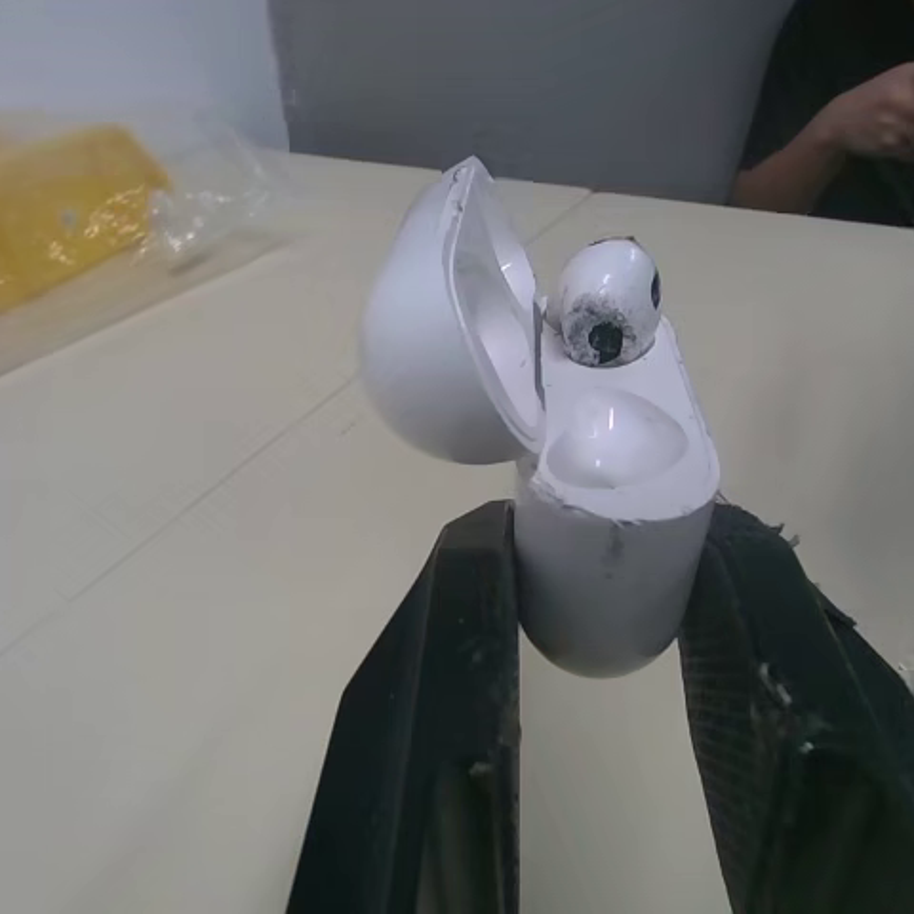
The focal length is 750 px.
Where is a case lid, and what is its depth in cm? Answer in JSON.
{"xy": [450, 337], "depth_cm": 6.8}
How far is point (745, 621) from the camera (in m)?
0.065
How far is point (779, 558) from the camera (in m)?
0.073
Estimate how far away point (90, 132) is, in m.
0.410
